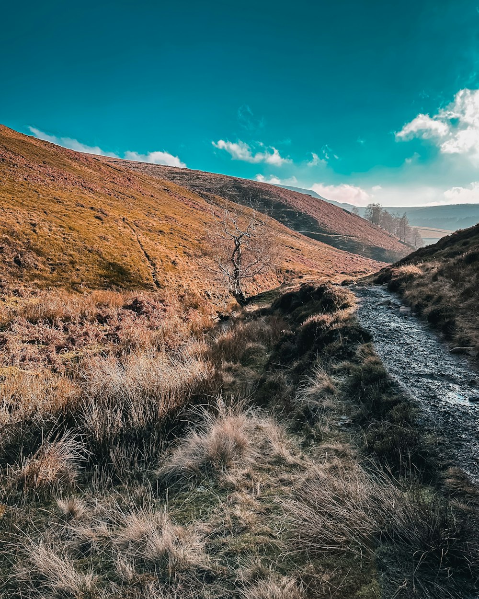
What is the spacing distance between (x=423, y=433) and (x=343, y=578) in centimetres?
238

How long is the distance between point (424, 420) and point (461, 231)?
2273cm

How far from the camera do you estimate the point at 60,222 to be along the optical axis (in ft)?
81.8

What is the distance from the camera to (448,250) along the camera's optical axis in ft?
55.4

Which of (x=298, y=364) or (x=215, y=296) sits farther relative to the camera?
(x=215, y=296)

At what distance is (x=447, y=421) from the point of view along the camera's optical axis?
386cm

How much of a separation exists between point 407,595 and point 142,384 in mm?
4468

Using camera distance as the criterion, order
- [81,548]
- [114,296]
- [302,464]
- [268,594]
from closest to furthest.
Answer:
[268,594] → [81,548] → [302,464] → [114,296]

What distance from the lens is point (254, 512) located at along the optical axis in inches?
114

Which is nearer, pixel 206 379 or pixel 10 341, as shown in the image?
pixel 206 379

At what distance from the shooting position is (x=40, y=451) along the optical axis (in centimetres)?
366

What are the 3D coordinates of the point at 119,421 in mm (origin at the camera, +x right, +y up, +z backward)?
(-1876, -1898, -4168)

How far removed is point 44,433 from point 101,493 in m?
1.67

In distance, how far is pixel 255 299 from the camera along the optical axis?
83.6 feet

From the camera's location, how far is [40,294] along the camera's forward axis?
610 inches

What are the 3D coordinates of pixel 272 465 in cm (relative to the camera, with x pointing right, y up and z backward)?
(45, -226, -366)

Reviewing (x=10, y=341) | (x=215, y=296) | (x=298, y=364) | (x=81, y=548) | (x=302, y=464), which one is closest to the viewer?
(x=81, y=548)

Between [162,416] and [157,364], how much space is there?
74.5 inches

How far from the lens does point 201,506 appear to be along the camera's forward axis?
3047mm

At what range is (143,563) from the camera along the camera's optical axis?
2.41 m

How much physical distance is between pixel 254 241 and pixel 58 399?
29.7 m

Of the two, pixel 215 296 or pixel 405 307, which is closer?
pixel 405 307

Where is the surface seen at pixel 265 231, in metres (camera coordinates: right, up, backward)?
(3.06, 8.00, -31.36)
